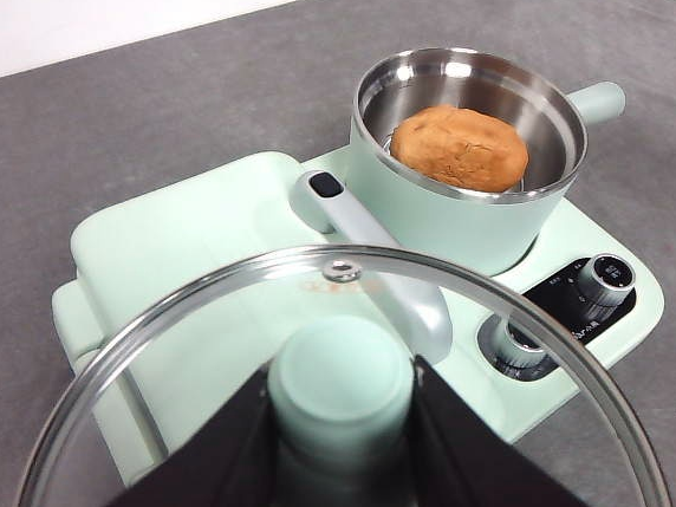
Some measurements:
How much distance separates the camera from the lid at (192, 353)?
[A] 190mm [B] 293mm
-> B
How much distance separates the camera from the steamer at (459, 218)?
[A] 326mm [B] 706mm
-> A
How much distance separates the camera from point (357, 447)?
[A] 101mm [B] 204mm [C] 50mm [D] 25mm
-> A
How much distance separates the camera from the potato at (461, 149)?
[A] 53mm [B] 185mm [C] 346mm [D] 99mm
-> C
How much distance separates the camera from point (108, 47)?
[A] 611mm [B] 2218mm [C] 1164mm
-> A
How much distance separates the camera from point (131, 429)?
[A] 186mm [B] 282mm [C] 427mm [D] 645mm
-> B
